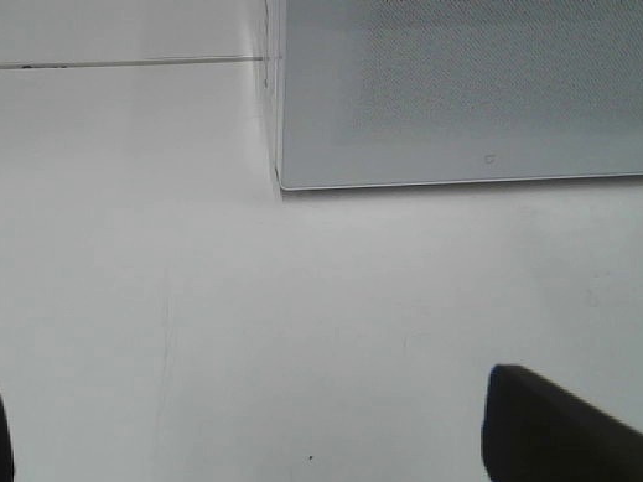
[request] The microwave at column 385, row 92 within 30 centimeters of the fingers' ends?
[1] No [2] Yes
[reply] 1
